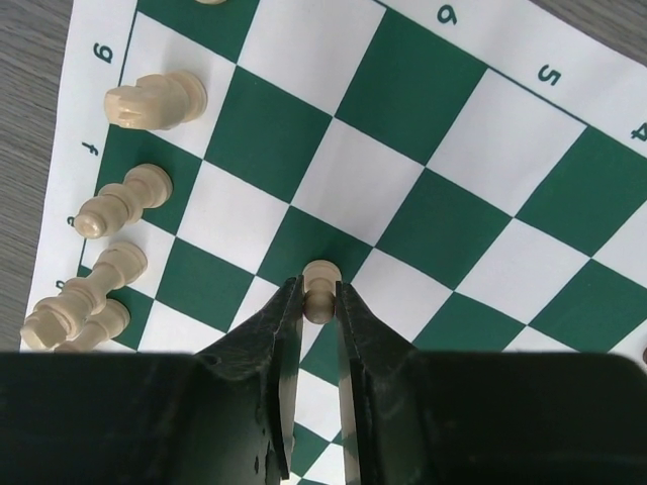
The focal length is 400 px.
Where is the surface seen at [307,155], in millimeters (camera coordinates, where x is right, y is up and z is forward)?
(-6, 32, 144)

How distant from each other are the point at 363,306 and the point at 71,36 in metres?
0.14

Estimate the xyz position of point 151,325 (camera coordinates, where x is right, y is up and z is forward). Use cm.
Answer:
(-8.4, -4.0, 19.0)

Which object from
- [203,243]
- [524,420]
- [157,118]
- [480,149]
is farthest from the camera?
[203,243]

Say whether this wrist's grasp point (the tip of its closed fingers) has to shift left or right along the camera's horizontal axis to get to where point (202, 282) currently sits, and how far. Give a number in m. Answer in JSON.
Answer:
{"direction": "left", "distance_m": 0.051}

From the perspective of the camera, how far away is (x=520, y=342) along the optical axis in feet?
0.56

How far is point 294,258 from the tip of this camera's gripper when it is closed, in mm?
21

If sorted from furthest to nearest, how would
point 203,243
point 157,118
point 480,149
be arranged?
point 203,243
point 480,149
point 157,118

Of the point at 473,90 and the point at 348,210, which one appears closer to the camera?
the point at 473,90

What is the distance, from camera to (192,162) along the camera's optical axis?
15.0 cm

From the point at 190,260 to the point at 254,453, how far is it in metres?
0.12

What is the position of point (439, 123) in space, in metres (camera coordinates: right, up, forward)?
(0.039, 0.040, 0.134)

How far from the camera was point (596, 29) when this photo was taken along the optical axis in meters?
0.12

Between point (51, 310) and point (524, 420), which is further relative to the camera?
point (51, 310)

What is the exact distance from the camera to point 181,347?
193mm

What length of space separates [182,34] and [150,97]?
35mm

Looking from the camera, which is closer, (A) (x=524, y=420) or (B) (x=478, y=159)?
(A) (x=524, y=420)

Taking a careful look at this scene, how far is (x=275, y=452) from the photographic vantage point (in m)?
0.08

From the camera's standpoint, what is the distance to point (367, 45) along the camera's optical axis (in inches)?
4.95

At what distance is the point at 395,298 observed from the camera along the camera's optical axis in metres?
0.17

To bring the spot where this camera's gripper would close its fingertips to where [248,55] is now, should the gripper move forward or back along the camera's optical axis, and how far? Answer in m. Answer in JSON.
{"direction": "back", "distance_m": 0.018}

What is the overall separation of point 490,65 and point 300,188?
0.248 ft

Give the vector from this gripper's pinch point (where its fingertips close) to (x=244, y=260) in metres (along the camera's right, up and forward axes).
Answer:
(-0.031, 0.010, 0.018)

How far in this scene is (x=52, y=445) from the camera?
1.15 inches

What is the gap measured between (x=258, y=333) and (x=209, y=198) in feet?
0.27

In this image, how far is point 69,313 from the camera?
0.13 metres

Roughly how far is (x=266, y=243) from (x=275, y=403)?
9.4 cm
